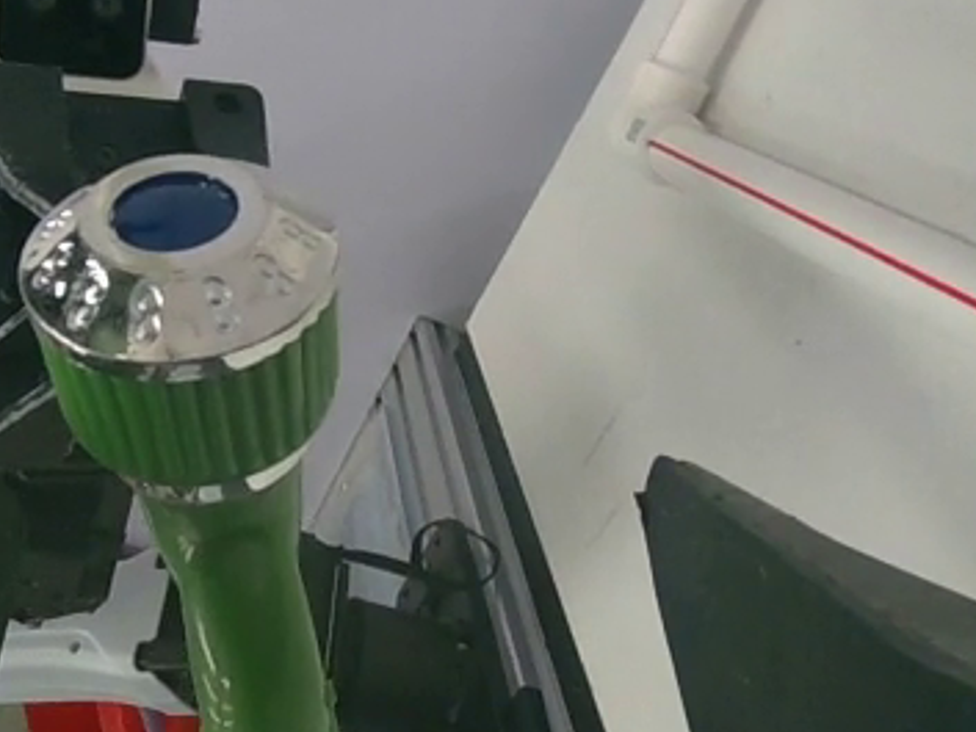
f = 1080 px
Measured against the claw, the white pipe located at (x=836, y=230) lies right.
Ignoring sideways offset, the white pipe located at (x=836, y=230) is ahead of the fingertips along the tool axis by 0.17 meters.
